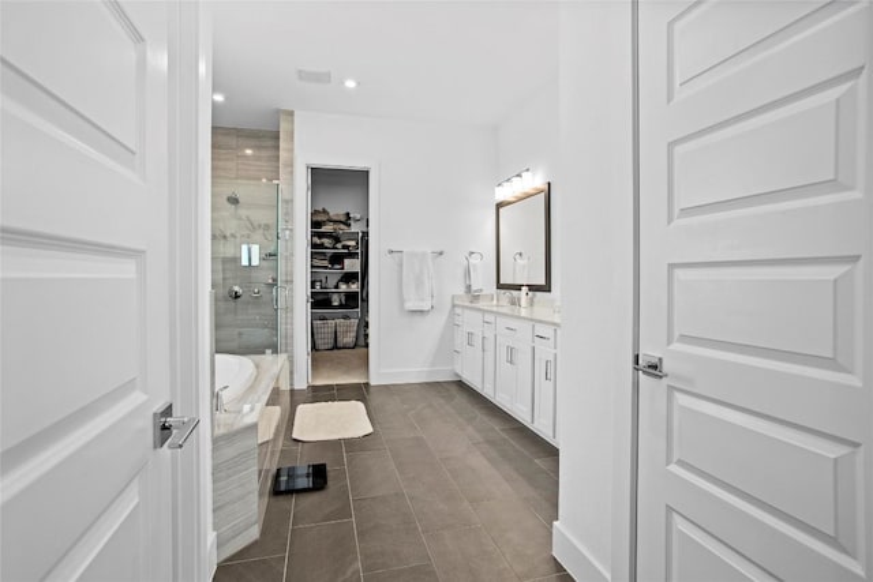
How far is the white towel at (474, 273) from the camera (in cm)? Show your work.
Edge pixels: (474, 252), (475, 293)
Actual size ≈ 43.9 cm
Apparent size = sqrt((475 - 474)^2 + (293 - 252)^2) = 41 px
Focal length ≈ 460 px
Depth = focal length * actual size / apparent size = 460 * 43.9 / 41 = 492.5 cm
